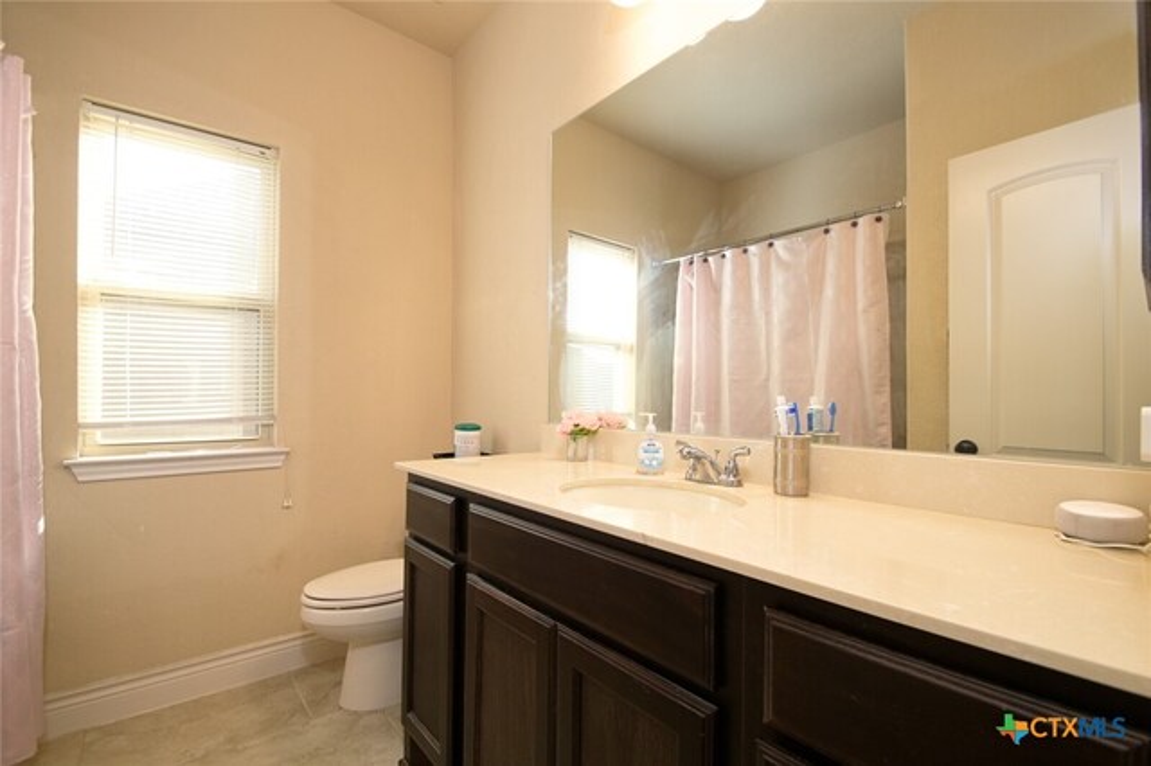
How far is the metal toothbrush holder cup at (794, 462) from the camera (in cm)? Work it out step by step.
Edge pixels: (792, 434), (791, 497)
True span parallel to the image plane: about 13.8 cm
Span in pixels = sqrt((792 - 791)^2 + (497 - 434)^2) = 63 px
Focal length: about 500 px
Depth = focal length * true span / span in pixels = 500 * 13.8 / 63 = 109.5 cm
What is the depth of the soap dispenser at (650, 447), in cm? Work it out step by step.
Edge pixels: (650, 412), (650, 474)
True span parallel to the image plane: about 17.5 cm
Span in pixels = 474 - 412 = 62 px
Depth = focal length * true span / span in pixels = 500 * 17.5 / 62 = 141.1 cm
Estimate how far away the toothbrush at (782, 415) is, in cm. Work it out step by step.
Edge pixels: (780, 395), (782, 435)
True span parallel to the image plane: about 9.6 cm
Span in pixels = sqrt((782 - 780)^2 + (435 - 395)^2) = 40 px
Depth = focal length * true span / span in pixels = 500 * 9.6 / 40 = 120.0 cm
